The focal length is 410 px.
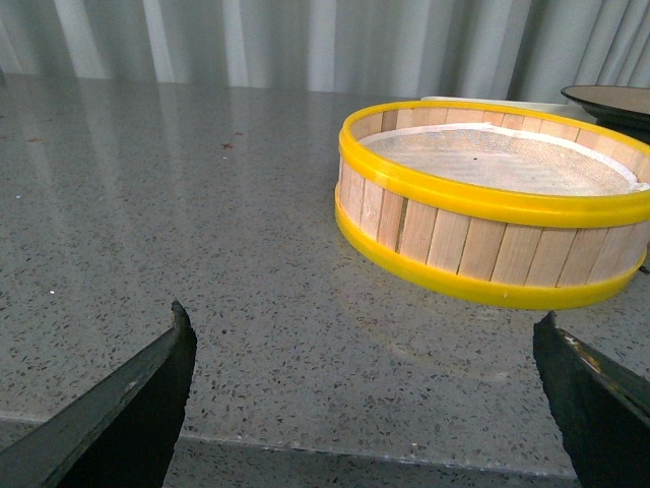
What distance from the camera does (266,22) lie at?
2.258ft

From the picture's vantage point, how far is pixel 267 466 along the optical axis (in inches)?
6.06

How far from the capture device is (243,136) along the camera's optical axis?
48.2cm

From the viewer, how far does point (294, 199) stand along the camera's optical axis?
1.101 feet

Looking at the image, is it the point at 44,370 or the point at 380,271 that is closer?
the point at 44,370

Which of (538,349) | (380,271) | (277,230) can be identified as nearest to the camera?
(538,349)

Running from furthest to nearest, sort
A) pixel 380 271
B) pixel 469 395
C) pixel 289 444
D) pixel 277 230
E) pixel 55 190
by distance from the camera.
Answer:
1. pixel 55 190
2. pixel 277 230
3. pixel 380 271
4. pixel 469 395
5. pixel 289 444

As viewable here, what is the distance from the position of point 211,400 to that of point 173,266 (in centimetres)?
10.6

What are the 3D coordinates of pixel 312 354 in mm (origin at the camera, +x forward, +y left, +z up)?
(191, 6, -49)

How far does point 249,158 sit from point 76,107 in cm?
34.3

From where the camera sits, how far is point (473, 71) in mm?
703

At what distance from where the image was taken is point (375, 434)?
0.514 ft

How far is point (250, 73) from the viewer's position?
722 mm

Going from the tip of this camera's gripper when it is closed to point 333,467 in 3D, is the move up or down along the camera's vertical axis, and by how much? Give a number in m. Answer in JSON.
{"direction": "down", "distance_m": 0.060}

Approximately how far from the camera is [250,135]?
1.598 feet

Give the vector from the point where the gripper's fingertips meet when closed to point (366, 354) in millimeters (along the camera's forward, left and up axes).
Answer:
(90, -11, -28)

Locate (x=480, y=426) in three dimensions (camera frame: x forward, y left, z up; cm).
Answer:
(16.1, -6.2, -7.0)

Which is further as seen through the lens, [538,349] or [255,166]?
[255,166]

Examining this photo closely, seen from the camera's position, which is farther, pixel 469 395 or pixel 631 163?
pixel 631 163

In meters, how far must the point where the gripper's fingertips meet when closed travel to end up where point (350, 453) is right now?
0.073

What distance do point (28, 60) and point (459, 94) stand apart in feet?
2.644

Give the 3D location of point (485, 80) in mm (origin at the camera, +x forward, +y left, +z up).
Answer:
(702, -281, 295)

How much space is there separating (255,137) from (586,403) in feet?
1.480

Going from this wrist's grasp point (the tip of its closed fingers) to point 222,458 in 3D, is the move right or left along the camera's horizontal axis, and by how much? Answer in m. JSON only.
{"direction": "left", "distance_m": 0.048}

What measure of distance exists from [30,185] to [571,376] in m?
0.405

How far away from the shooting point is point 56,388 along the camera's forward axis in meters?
0.169

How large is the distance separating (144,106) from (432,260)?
0.549m
